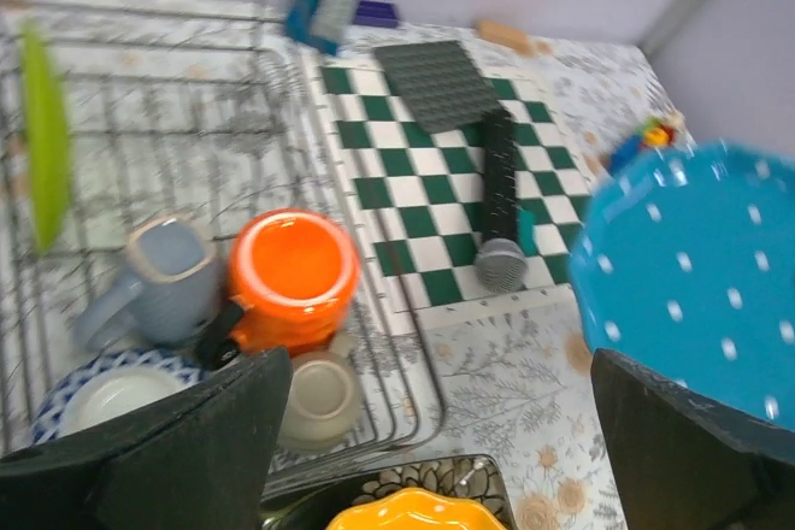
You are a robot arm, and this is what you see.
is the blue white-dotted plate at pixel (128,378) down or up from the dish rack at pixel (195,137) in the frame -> Down.
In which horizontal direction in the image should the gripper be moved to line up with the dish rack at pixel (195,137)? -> Left.
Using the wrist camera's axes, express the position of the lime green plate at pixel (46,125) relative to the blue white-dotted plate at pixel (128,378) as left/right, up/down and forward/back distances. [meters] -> 0.046 m to the left, 0.146 m up, 0.003 m back.
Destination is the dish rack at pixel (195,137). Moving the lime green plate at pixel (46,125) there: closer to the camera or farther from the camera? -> Farther.
